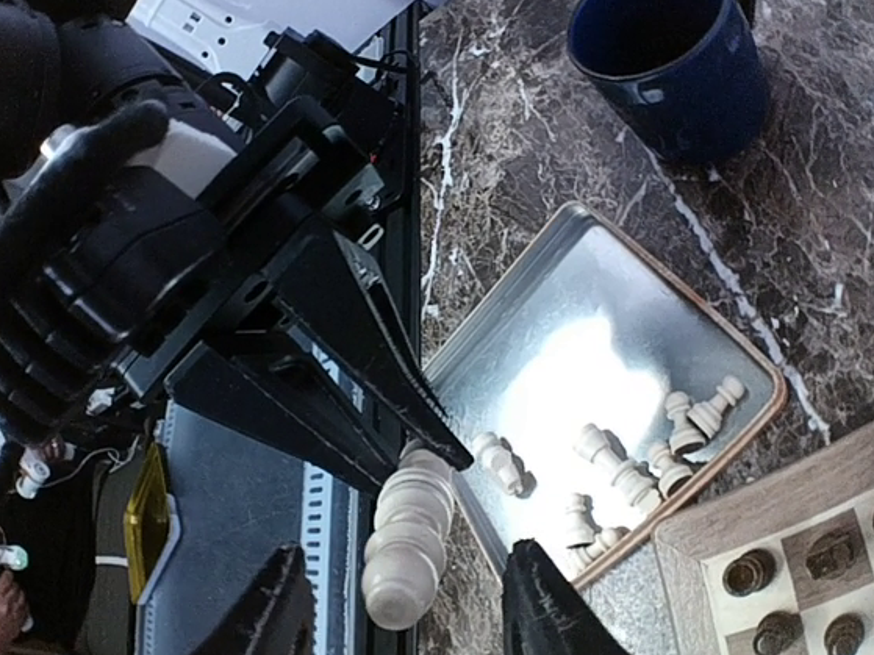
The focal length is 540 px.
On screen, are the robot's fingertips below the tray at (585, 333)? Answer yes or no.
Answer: Yes.
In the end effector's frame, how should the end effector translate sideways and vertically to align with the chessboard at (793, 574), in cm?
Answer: Right by 14.1 cm / down by 6.6 cm.
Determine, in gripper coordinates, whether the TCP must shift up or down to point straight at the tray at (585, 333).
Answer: Down.
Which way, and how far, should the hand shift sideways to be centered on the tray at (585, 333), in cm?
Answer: Right by 9.6 cm.
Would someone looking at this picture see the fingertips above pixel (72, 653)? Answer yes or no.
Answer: Yes.
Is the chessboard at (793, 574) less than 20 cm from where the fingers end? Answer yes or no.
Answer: Yes.
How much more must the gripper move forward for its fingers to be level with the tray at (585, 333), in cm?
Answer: 18.0 cm.
